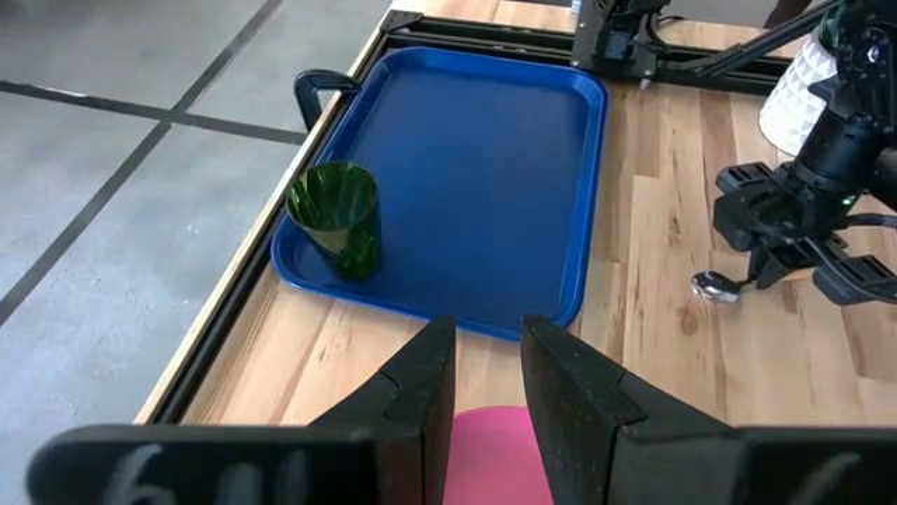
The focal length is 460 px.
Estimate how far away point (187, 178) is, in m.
1.79
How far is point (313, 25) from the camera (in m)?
2.39
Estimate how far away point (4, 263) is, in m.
1.60
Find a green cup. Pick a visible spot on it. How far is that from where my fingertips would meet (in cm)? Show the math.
Where the fingertips would meet: pixel (494, 336), depth ≈ 11.0 cm
Green cup: pixel (331, 195), depth ≈ 47.5 cm
Ahead = object depth - fingertip depth = 47.5 - 11.0 = 36.5 cm
Right of the fingertips ≈ -13.6 cm
Down from the fingertips ≈ -8.3 cm
Distance = √(ahead² + right² + down²) = √(36.5² + (-13.6)² + (-8.3)²) = 39.8 cm
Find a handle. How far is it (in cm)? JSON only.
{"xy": [316, 82], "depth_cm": 66.5}
